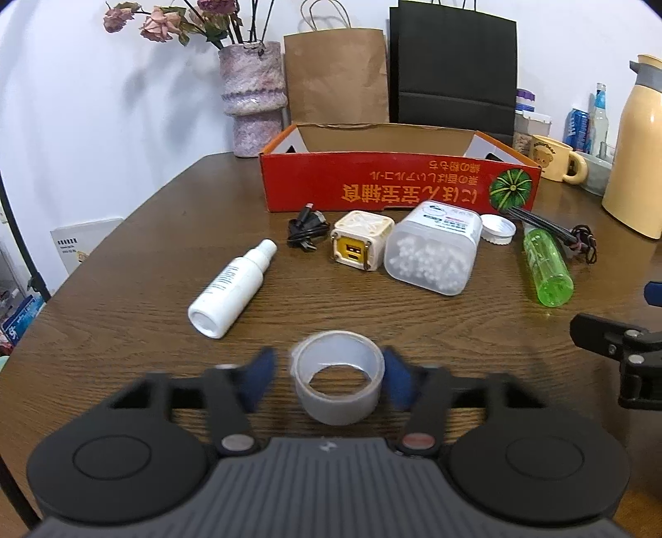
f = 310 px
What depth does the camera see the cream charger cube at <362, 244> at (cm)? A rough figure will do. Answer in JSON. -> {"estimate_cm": 24}
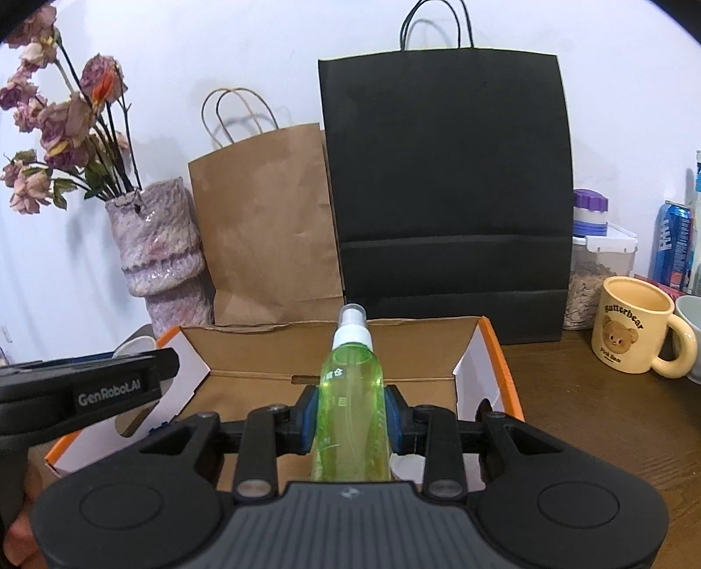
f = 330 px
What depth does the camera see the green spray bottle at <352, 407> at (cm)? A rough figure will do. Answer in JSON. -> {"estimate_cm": 12}
